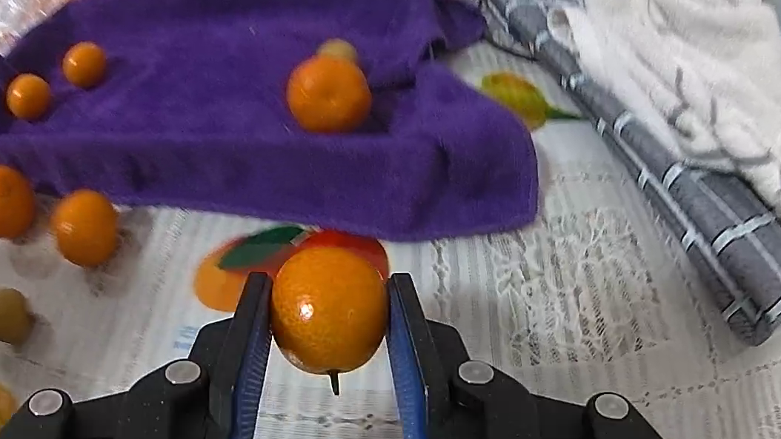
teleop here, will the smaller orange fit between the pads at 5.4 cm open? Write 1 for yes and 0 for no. 1
